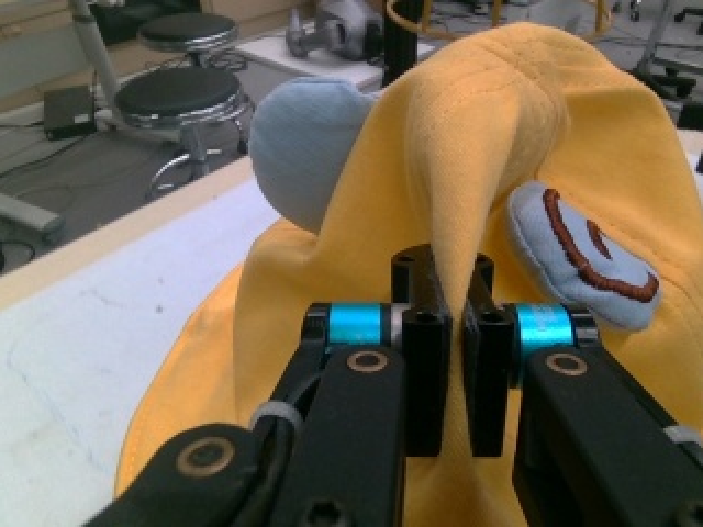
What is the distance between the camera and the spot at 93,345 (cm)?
The depth is 35.5 centimetres.
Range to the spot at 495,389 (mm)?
82 millimetres.
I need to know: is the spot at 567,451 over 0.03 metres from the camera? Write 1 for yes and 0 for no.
1
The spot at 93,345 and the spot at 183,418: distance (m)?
About 0.116 metres, straight-line.
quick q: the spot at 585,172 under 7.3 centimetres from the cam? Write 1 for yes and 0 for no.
0
